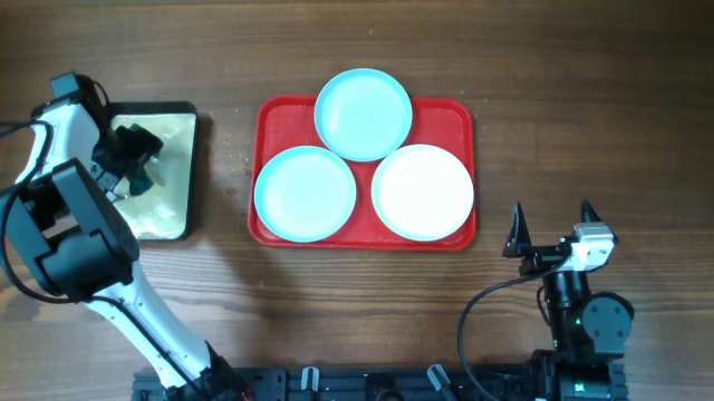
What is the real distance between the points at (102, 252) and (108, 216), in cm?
3.7
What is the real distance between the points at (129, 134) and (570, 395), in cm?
77.5
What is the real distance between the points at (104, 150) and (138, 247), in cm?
26.6
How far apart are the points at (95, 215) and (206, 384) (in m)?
0.286
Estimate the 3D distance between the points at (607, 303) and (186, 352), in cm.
51.6
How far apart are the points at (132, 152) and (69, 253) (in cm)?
36.2
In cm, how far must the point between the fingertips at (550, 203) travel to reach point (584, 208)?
4.9
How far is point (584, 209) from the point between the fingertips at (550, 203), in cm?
4.9
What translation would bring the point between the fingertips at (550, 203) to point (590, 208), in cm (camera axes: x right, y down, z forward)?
5.1, 0.8, -1.7
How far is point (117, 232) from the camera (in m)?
0.531
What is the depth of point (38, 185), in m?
0.524
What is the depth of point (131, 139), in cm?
86.1
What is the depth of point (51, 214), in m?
0.546
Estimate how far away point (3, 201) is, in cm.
49.9
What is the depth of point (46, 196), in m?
0.534
